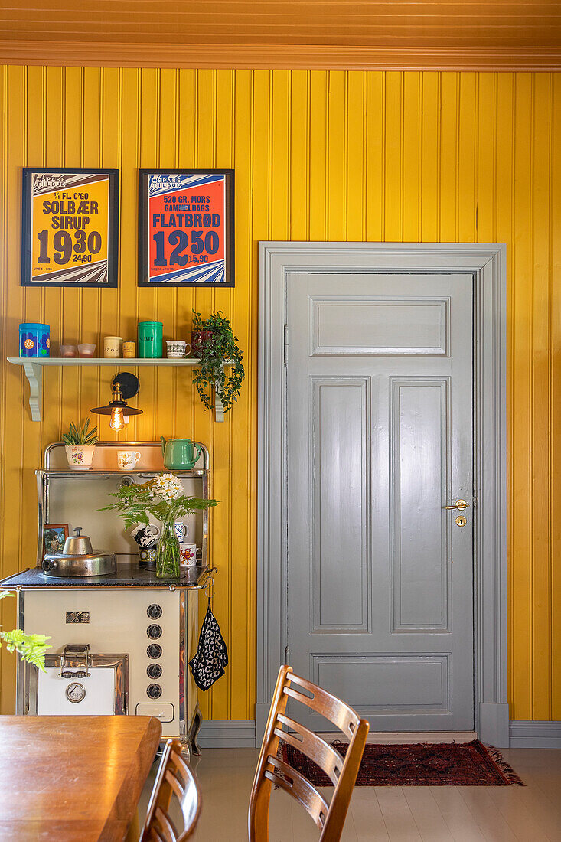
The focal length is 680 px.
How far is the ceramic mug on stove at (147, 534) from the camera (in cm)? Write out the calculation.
Endpoints: (130, 534), (159, 534)
Real size ≈ 13.1 cm
Apparent size = 159 − 130 = 29 px
Depth = focal length × real size ÷ apparent size = 680 × 13.1 ÷ 29 = 307.2 cm
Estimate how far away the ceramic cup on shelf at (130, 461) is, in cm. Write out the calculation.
Endpoints: (117, 455), (141, 455)
Real size ≈ 11.0 cm
Apparent size = 141 − 117 = 24 px
Depth = focal length × real size ÷ apparent size = 680 × 11.0 ÷ 24 = 311.7 cm
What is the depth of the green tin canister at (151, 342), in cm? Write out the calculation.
Endpoints: (150, 321), (150, 358)
Real size ≈ 16.5 cm
Apparent size = 358 − 321 = 37 px
Depth = focal length × real size ÷ apparent size = 680 × 16.5 ÷ 37 = 303.2 cm
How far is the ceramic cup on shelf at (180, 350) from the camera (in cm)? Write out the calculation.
Endpoints: (166, 349), (191, 349)
Real size ≈ 11.1 cm
Apparent size = 191 − 166 = 25 px
Depth = focal length × real size ÷ apparent size = 680 × 11.1 ÷ 25 = 301.9 cm
